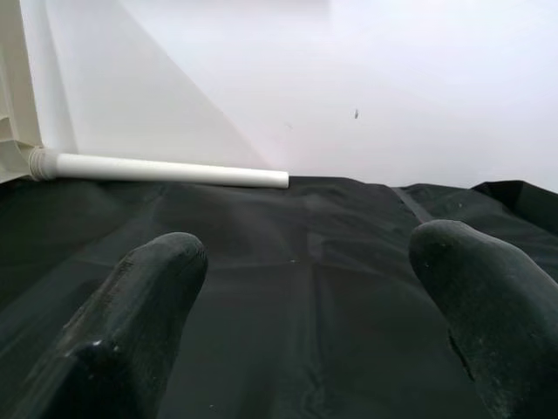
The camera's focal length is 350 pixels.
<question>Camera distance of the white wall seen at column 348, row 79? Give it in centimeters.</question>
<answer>56 centimeters</answer>
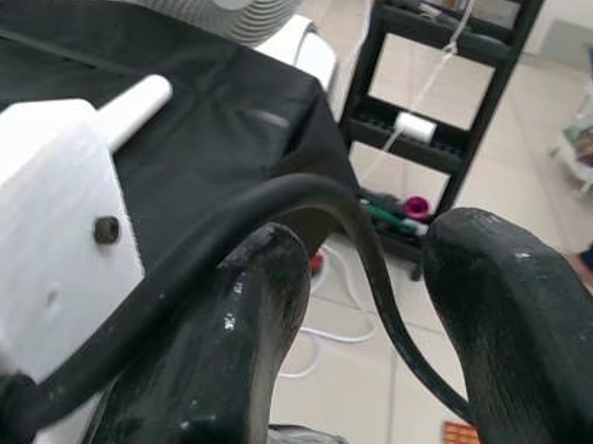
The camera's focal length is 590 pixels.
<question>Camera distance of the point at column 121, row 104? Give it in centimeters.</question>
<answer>45 centimeters</answer>
